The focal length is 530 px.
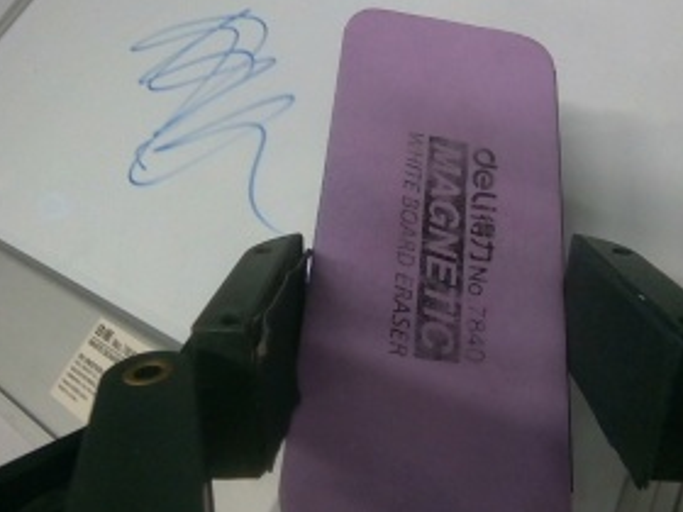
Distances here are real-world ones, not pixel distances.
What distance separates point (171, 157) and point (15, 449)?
12.7 centimetres

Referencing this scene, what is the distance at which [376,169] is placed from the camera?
98 millimetres

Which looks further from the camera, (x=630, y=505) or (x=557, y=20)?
(x=557, y=20)

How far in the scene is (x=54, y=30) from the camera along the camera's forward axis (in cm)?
33.9

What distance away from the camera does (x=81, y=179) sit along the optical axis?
10.15 inches

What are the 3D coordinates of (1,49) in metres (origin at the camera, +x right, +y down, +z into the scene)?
(-0.221, -0.135, 0.359)

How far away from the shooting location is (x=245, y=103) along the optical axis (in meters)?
0.230

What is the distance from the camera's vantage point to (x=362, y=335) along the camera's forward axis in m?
0.089

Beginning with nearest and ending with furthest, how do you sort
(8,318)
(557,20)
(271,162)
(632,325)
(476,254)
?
(632,325) → (476,254) → (557,20) → (271,162) → (8,318)

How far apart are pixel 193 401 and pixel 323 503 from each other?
3.3cm

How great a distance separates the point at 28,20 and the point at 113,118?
16.0cm

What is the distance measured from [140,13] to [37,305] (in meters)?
0.174

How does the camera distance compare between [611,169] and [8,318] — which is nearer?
[611,169]

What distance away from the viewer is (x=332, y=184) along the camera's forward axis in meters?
0.097

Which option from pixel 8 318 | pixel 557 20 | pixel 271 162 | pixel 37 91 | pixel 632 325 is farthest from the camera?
pixel 37 91

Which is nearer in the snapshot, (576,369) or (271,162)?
(576,369)

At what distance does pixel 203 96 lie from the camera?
24.5 centimetres

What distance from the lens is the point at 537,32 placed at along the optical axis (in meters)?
0.179

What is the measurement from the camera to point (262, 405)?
0.239 feet

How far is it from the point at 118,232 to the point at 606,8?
0.206 metres

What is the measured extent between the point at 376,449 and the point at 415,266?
3.1 cm

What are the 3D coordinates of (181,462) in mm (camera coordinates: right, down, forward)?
(-16, 20, 53)

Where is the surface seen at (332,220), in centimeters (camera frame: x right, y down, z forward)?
(-0.1, -0.6, 9.5)
